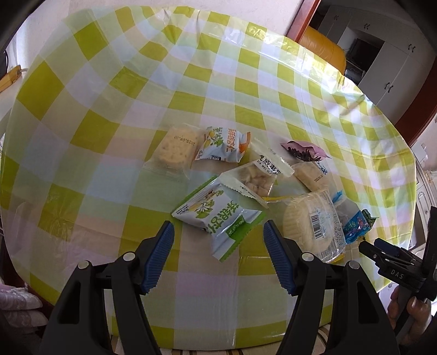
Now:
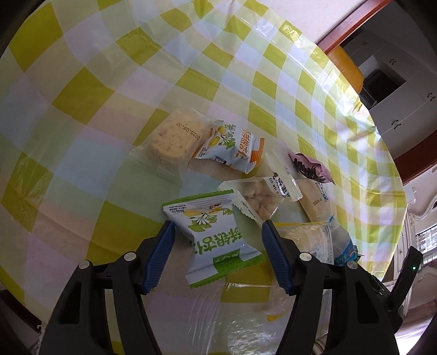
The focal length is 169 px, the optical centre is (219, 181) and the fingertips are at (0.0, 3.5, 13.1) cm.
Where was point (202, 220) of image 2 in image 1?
[204, 208]
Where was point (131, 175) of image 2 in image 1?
[147, 183]
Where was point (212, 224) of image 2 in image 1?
[212, 206]
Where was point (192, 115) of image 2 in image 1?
[185, 128]
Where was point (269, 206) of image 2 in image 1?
[265, 185]
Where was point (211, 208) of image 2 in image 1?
[207, 197]
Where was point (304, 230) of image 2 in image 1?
[301, 198]
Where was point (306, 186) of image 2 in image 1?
[305, 168]
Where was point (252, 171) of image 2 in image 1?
[242, 159]
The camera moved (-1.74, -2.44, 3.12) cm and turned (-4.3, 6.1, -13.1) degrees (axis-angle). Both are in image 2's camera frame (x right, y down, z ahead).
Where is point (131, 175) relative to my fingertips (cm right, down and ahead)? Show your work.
Match in image 1: (147, 183)
Lens distortion: large, but it has little effect on this depth
Corrected for the turn = (147, 183) rotated by (4.3, -6.1, 13.1) degrees = (127, 151)
Disparity in y = 151 - 175 = -24 px
Pixels from centre = 151 - 181 = -30 px
Depth = (focal length * move down - pixels from centre * move ahead) / disparity = (169 * (-2.44) - (-30) * 3.12) / (-24) = (-412.36 - (-93.6)) / (-24) = -318.76 / (-24) = 13.3 cm
Right of the camera ~ -7.7 cm
Down from the camera ~ -0.5 cm
Offset = (right, down, depth) - fingertips = (-7.7, -0.5, 13.3) - (0.0, 3.5, 13.1) = (-7.7, -4.0, 0.2) cm
Between the fingers? no
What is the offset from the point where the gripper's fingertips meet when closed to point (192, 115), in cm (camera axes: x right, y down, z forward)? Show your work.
Match in image 1: (185, 128)
Lens distortion: small
Corrected for the turn = (185, 128) rotated by (4.3, -6.1, 13.1) degrees = (180, 103)
Disparity in x = 180 - 192 = -12 px
Pixels from centre = 180 - 219 = -39 px
Depth = (focal length * move right - pixels from centre * move ahead) / disparity = (169 * (-1.74) - (-39) * 3.12) / (-12) = (-294.06 - (-121.68)) / (-12) = -172.38 / (-12) = 14.4 cm
Right of the camera ~ -2.4 cm
Down from the camera ~ -6.0 cm
Offset = (right, down, depth) - fingertips = (-2.4, -6.0, 14.4) - (0.0, 3.5, 13.1) = (-2.4, -9.5, 1.3) cm
Between the fingers? no
